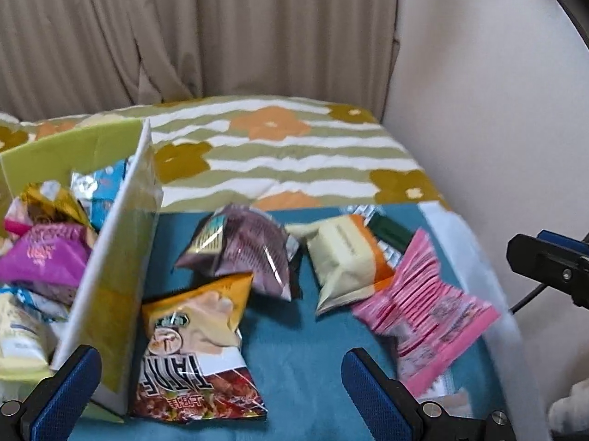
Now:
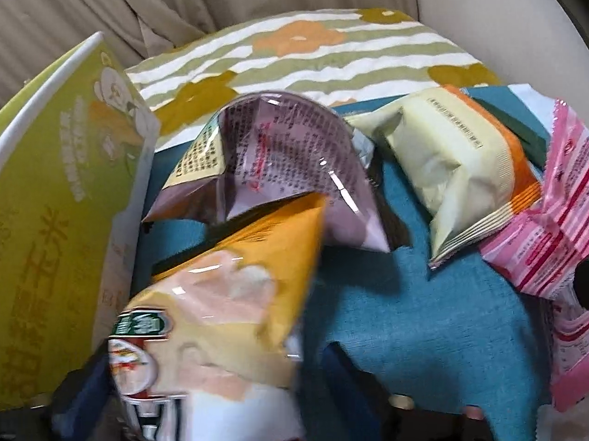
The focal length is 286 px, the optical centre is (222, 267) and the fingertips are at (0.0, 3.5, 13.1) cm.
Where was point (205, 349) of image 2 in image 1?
[204, 332]
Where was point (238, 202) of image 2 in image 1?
[221, 267]
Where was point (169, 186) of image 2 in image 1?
[190, 251]
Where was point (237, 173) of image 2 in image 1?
[225, 252]
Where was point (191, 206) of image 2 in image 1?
[200, 265]
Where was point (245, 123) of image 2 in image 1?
[234, 228]
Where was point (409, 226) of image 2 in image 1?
[304, 291]
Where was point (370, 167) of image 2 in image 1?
[293, 259]
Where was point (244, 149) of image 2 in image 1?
[231, 241]
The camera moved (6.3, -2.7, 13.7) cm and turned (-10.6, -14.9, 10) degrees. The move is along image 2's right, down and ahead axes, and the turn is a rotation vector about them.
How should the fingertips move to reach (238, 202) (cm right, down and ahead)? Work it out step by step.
In image 1: (221, 267)
Lens distortion: small
With the camera's turn undone = (221, 267) rotated by (10.6, 14.9, -10) degrees = (293, 206)
Disparity in x = 293 - 238 = 55 px
Pixels from centre = 293 - 222 = 71 px
Depth = (focal length · move right - pixels from centre · move ahead) / disparity = (286 · 6.3 - 71 · 13.7) / 55 = (1801.8 - 972.7) / 55 = 829.1 / 55 = 15.1 cm
Right of the camera = (x - centre x) · depth / focal length = (238 - 222) · 15.1 / 286 = 0.8 cm
Down from the camera = (y - centre y) · depth / focal length = (202 - 267) · 15.1 / 286 = -3.4 cm
From the fingertips = (right, down, depth) - fingertips = (0.8, -3.4, 15.1) - (0.0, 3.5, 13.1) = (0.8, -6.9, 2.0) cm
Between the fingers? no
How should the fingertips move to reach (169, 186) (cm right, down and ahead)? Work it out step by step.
In image 1: (190, 251)
Lens distortion: small
With the camera's turn undone = (190, 251) rotated by (10.6, 14.9, -10) degrees = (258, 196)
Disparity in x = 258 - 169 = 89 px
Pixels from centre = 258 - 222 = 36 px
Depth = (focal length · move right - pixels from centre · move ahead) / disparity = (286 · 6.3 - 36 · 13.7) / 89 = (1801.8 - 493.2) / 89 = 1308.6 / 89 = 14.7 cm
Right of the camera ≈ -2.9 cm
Down from the camera ≈ -4.4 cm
From the fingertips = (right, down, depth) - fingertips = (-2.9, -4.4, 14.7) - (0.0, 3.5, 13.1) = (-2.9, -7.9, 1.6) cm
Between the fingers? no
